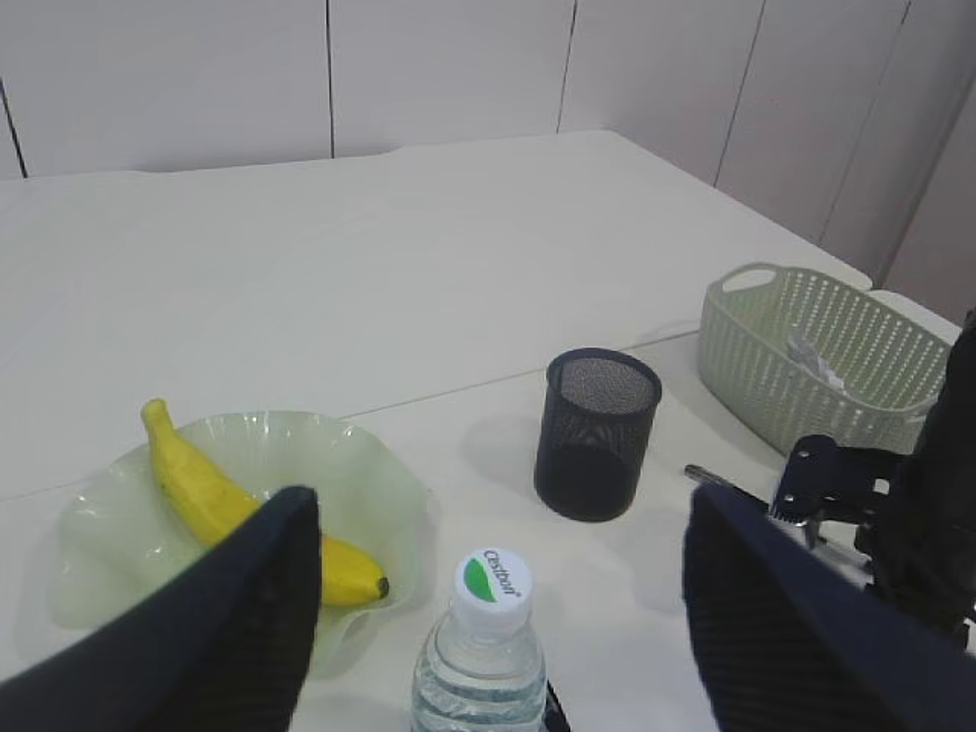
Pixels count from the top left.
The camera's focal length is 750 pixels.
> What gripper opening do I need for the bottle cap at (493, 580), in metres? A rough figure will do. Tell me briefly.
The bottle cap at (493, 580) has a width of 0.03 meters.
> which of the bottle cap at (493, 580) and the yellow banana at (205, 496) does the camera see from farther away
Use a full sentence.
Between the bottle cap at (493, 580) and the yellow banana at (205, 496), the object deeper in the scene is the yellow banana.
> Which is farther out, the basket at (889, 362) or the pale green plate at (124, 540)? Use a full sentence.
Comparing the basket at (889, 362) with the pale green plate at (124, 540), the object at greater depth is the basket.
